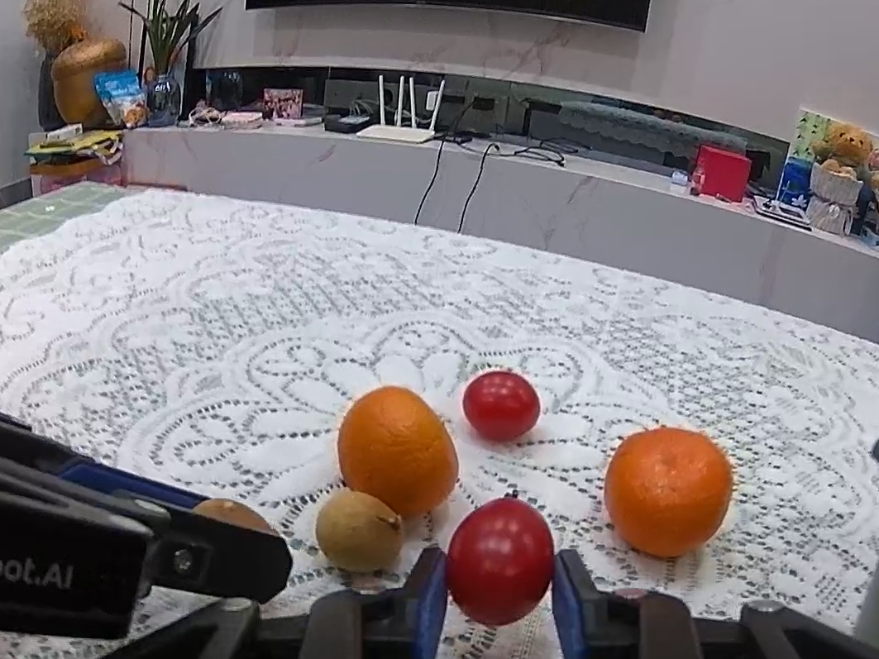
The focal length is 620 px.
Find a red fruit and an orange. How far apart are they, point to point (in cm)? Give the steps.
Red fruit: pixel (499, 556), depth: about 14.0 cm
Orange: pixel (669, 478), depth: about 20.3 cm
Difference in the image plane: about 5.8 cm
Depth difference = 20.3 - 14.0 = 6.3 cm
Straight-line distance = sqrt(difference in the image plane^2 + depth difference^2) = sqrt(5.8^2 + 6.3^2) = 8.6 cm
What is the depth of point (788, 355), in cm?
39.8
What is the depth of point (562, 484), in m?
0.25
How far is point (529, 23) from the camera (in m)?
1.47
